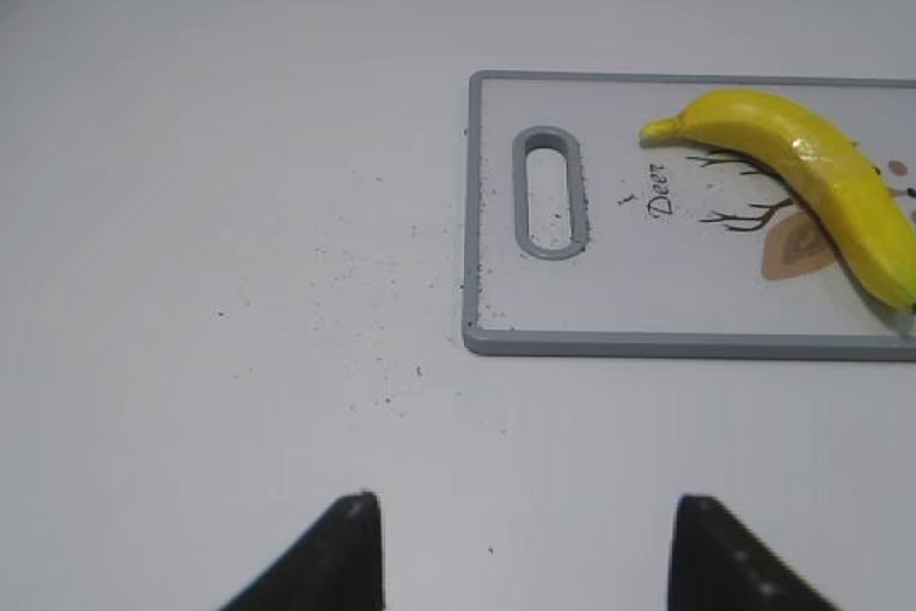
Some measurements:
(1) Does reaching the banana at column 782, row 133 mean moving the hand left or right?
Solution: right
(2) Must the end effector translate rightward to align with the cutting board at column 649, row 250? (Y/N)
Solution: Y
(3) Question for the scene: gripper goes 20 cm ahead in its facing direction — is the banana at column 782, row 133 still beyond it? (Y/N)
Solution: Y
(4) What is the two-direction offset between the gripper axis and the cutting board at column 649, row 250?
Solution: 7.1 cm to the right, then 4.3 cm down
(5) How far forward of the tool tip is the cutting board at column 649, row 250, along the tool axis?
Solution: about 34.4 cm
